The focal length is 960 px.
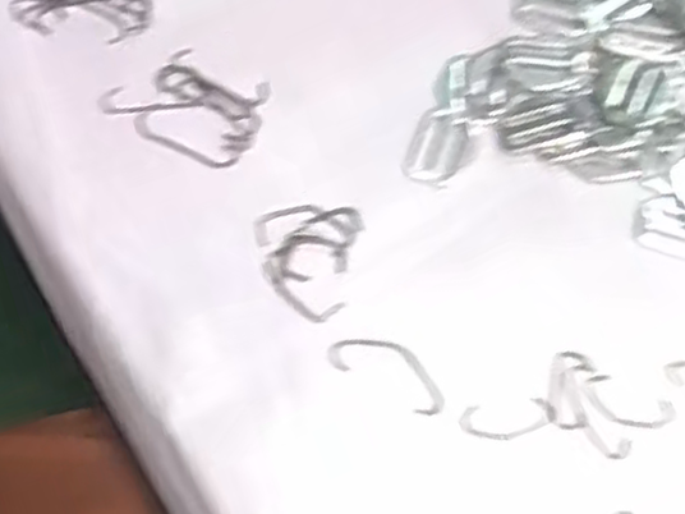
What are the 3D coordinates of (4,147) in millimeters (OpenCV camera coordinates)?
(-141, -46, 400)

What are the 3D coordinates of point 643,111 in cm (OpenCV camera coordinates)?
(12.1, -5.8, 38.9)

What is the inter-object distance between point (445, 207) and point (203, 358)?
4.44 inches

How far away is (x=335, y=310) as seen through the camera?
0.371 m

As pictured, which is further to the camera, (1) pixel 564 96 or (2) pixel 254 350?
(1) pixel 564 96

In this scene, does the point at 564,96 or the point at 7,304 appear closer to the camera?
the point at 564,96

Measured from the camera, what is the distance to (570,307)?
36.8cm

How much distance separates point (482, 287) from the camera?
0.372 metres

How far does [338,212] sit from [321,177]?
0.055ft

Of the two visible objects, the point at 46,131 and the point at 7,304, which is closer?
the point at 46,131

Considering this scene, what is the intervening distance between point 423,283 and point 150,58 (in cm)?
15.3

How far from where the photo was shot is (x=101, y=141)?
399mm

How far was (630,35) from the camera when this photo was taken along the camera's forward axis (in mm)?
406

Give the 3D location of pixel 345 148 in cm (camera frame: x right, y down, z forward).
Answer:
(0.1, -4.4, 39.3)

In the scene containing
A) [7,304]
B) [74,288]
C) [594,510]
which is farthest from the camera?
[7,304]

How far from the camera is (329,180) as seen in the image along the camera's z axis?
38.6 cm

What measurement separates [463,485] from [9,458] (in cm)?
25.2

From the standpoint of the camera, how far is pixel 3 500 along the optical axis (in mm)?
459

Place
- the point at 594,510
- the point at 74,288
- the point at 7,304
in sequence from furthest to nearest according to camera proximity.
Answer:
1. the point at 7,304
2. the point at 74,288
3. the point at 594,510

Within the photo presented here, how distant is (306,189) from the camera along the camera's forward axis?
385mm

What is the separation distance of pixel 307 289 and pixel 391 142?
0.072 meters

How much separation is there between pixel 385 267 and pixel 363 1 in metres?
0.125

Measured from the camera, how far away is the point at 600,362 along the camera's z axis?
1.184 feet
